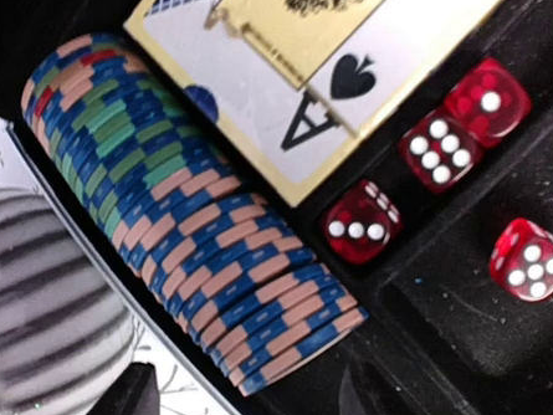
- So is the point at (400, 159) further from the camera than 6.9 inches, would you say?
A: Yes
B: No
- B
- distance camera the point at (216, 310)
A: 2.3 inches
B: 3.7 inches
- B
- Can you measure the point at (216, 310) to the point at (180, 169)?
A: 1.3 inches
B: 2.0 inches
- A
